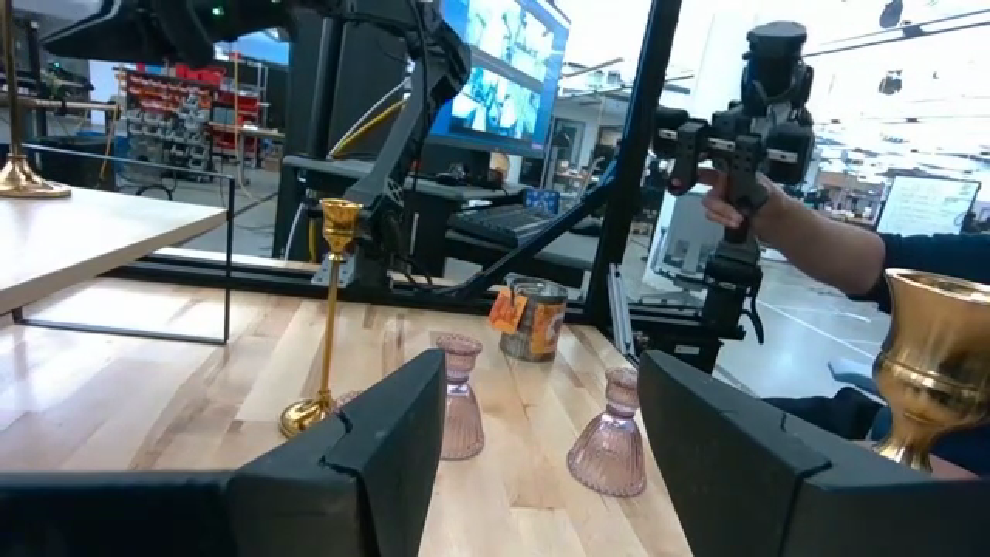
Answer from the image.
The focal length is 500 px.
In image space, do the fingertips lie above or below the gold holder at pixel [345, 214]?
Below.

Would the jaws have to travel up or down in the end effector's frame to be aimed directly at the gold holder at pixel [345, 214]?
Down.

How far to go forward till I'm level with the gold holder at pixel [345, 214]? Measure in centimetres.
27.5 centimetres.

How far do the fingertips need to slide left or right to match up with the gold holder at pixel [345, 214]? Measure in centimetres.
Left 12.7 centimetres.

